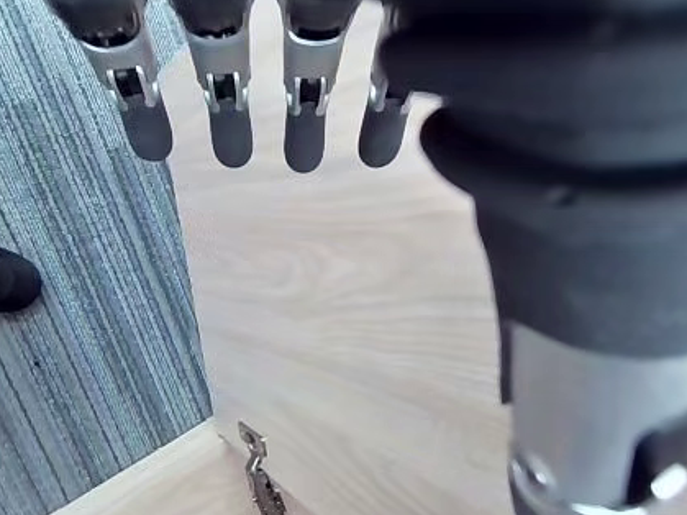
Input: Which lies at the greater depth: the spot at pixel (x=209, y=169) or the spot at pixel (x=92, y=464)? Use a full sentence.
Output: Seen from the camera, of the spot at pixel (x=209, y=169) and the spot at pixel (x=92, y=464) the further one is the spot at pixel (x=92, y=464).
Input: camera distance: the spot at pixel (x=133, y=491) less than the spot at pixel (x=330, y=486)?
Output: Nope.
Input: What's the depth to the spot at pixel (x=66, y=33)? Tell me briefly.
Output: The spot at pixel (x=66, y=33) sits 51.7 cm from the camera.
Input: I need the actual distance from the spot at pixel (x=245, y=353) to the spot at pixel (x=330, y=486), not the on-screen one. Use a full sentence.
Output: The 3D distance between the spot at pixel (x=245, y=353) and the spot at pixel (x=330, y=486) comes to 14.0 cm.
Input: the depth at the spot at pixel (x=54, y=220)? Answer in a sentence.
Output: The distance between the camera and the spot at pixel (x=54, y=220) comes out to 51.3 cm.
